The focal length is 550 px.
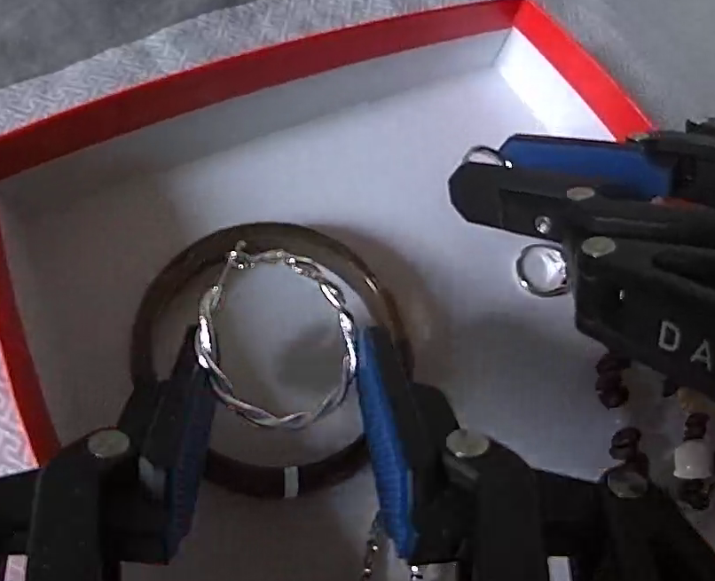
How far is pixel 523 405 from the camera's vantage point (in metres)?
0.157

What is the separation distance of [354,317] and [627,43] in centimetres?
22.5

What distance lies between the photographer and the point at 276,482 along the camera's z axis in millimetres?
131

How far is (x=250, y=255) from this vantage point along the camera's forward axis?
154 millimetres

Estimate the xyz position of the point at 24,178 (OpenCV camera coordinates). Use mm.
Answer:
(-92, -28, 128)

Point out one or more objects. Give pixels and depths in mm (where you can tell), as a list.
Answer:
- brown bangle [165,294]
- red-rimmed white box [244,71]: 145 mm
- twisted silver hoop earring [275,414]

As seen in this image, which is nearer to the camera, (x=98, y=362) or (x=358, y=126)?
(x=98, y=362)

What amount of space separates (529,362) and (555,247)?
0.044 metres

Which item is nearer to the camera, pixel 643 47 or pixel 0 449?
pixel 0 449

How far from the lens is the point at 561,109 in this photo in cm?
19.7

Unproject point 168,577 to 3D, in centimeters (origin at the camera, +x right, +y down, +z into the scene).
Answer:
(-4.4, 7.3, 11.7)

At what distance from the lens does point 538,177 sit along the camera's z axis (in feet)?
0.444

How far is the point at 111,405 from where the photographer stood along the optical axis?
0.130 m

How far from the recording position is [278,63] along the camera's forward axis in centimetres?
15.0

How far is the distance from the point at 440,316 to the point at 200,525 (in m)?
0.090

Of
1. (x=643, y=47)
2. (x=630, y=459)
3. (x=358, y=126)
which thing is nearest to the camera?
(x=630, y=459)

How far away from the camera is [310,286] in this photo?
157 millimetres

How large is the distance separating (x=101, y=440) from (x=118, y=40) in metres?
0.171
